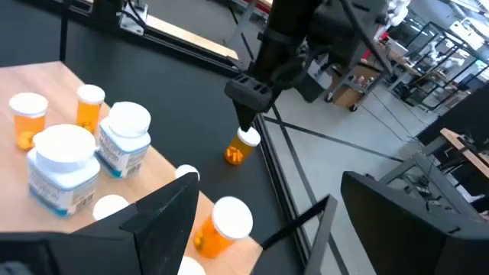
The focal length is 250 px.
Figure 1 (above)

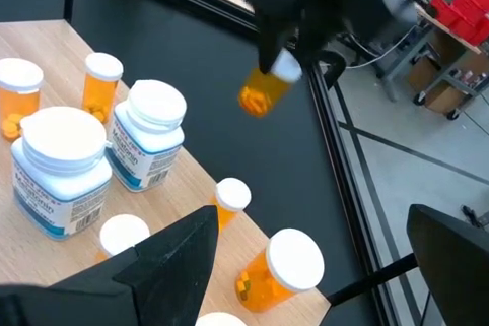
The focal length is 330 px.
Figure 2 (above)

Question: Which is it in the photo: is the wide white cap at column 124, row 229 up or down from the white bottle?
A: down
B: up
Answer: A

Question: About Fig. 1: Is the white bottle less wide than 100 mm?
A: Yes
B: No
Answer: A

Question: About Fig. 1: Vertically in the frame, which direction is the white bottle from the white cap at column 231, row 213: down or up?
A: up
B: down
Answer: A

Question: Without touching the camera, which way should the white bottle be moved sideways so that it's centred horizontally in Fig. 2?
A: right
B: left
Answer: A

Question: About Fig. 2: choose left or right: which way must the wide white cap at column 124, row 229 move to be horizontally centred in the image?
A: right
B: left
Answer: A

